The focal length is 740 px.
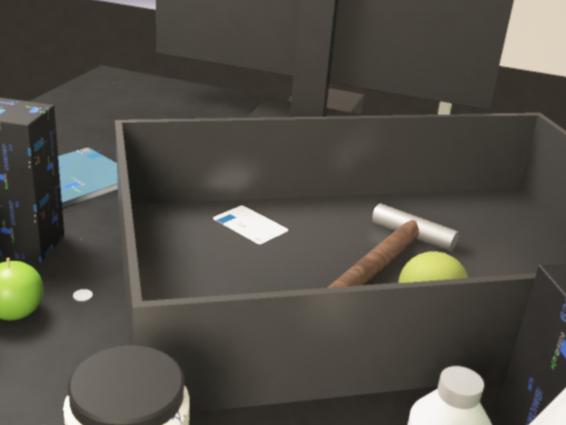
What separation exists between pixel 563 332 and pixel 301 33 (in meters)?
0.713

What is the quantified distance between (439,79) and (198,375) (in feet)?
2.278

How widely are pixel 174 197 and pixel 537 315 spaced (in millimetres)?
529

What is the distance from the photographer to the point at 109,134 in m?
1.185

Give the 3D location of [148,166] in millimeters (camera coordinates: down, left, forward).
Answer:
(-60, 175, 958)

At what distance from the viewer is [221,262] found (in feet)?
2.860

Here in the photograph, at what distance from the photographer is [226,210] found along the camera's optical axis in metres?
0.983

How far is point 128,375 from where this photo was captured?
1.634ft

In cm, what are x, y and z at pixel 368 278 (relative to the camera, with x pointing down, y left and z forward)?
(7.5, -9.8, 83.9)

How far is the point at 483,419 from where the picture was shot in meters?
0.525

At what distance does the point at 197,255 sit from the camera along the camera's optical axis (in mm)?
881

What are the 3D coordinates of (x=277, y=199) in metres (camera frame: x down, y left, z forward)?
(-0.018, 0.008, 1.022)

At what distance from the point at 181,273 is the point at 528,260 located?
433 millimetres

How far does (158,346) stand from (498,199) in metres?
0.637

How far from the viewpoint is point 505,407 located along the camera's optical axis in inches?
26.43

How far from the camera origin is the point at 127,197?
2.457ft

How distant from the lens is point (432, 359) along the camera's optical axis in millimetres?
693
